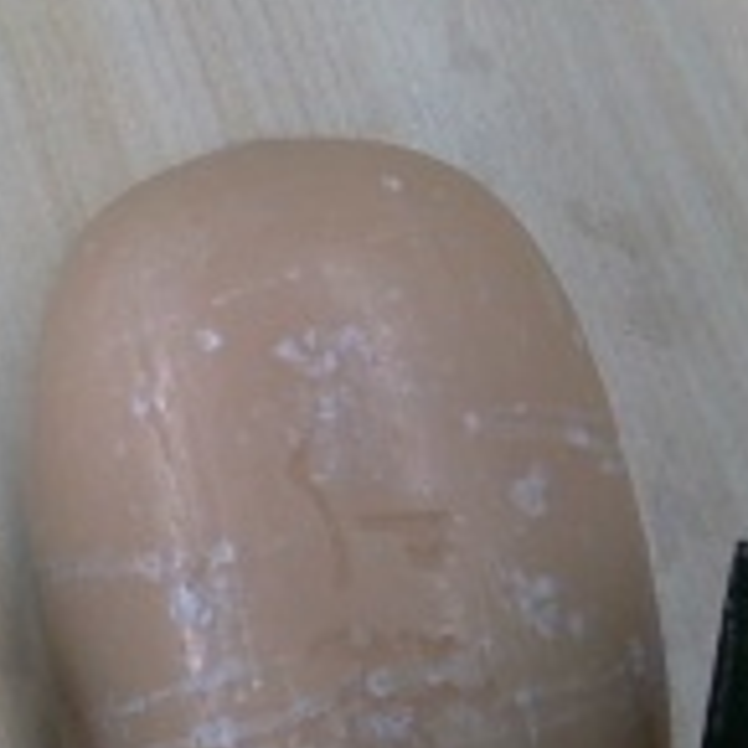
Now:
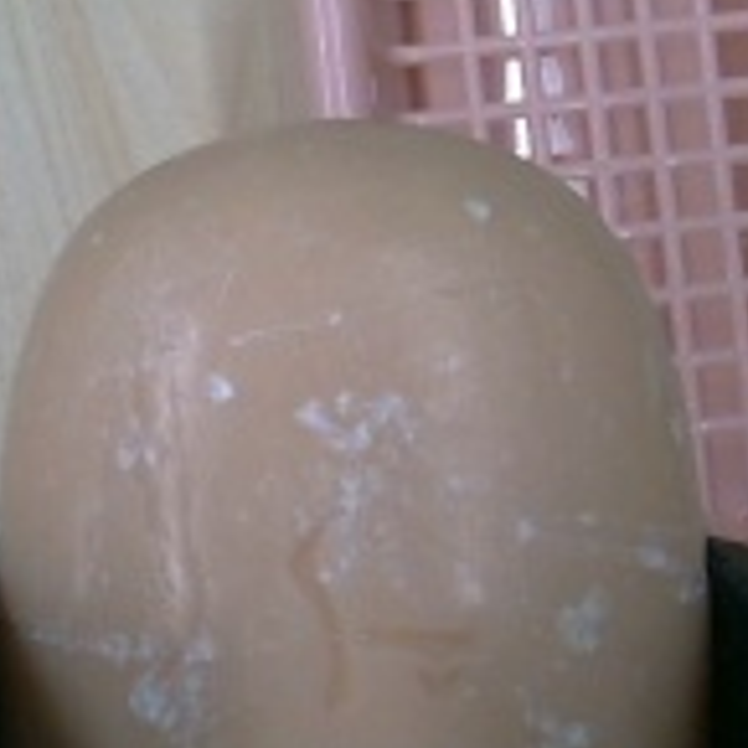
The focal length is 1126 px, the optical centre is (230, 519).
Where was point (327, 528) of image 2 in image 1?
moved
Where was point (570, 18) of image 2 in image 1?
out of view
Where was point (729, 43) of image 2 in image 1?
out of view
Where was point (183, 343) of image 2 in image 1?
moved
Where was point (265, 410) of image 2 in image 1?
moved
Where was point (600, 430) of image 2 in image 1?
moved
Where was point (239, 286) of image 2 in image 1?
moved
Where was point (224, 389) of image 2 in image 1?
moved
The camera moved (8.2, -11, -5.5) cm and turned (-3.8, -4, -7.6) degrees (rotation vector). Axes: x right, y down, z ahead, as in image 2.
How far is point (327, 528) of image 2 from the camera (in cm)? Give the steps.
Match in image 1: it moved, so can't triangulate
Depth by eye ≈ 7.2 cm
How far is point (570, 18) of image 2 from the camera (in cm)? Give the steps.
Match in image 1: out of view, so can't triangulate
Depth by eye ≈ 16.9 cm
